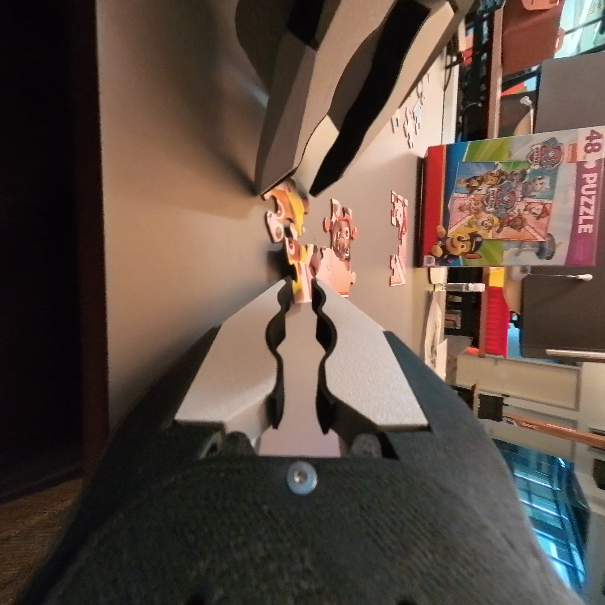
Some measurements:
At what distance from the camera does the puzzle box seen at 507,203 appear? Approximately 361 mm
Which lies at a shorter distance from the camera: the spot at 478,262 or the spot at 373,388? The spot at 373,388
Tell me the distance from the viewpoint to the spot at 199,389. Approximately 72 mm
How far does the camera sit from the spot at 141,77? Approximately 92 mm
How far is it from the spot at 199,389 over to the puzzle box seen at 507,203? Approximately 463 mm
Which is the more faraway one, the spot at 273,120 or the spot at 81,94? The spot at 273,120
